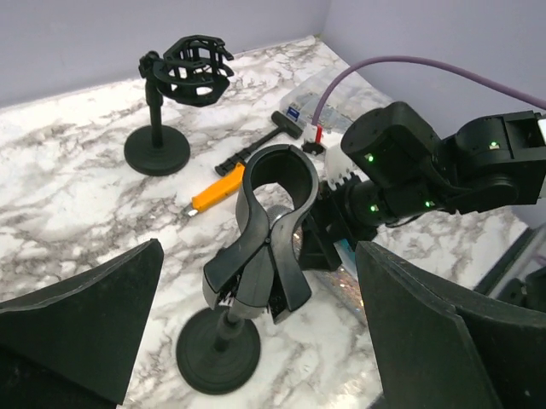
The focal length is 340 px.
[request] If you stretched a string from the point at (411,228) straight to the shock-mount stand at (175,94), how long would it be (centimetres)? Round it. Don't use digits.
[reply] forty-seven centimetres
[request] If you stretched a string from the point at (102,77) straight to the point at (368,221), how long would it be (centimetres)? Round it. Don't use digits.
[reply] fifty-seven centimetres
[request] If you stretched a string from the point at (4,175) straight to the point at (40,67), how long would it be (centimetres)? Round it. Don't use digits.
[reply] twenty centimetres
